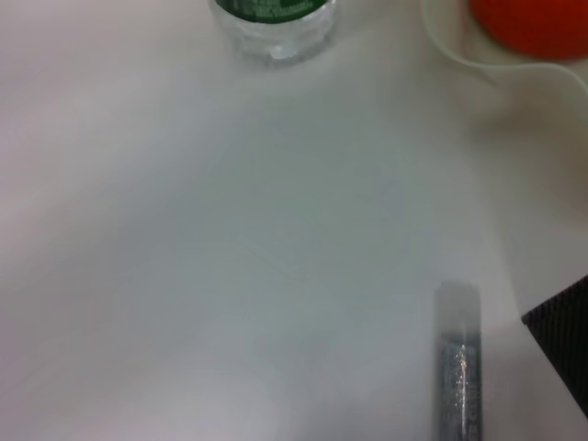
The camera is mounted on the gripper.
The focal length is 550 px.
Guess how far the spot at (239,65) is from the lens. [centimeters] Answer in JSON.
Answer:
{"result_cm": 25.7}
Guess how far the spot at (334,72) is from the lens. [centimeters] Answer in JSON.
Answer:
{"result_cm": 25.4}
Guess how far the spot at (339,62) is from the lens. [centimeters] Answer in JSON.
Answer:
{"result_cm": 25.5}
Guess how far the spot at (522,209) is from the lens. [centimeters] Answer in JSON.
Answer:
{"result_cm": 22.5}
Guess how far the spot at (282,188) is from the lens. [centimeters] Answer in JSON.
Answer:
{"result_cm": 23.2}
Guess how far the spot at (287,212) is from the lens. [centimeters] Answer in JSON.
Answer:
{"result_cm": 22.8}
